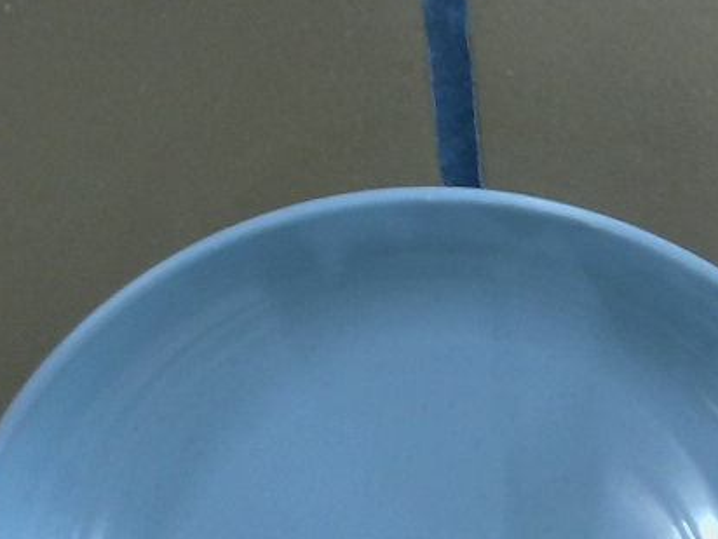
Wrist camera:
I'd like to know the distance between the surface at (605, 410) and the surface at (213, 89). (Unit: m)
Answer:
0.11 m.
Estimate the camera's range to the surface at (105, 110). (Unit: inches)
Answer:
7 in.
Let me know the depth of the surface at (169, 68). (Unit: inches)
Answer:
7 in.
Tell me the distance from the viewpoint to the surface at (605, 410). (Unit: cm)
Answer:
17 cm.
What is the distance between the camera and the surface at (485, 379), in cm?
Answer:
17 cm.
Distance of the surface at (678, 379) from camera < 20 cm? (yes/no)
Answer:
Yes.
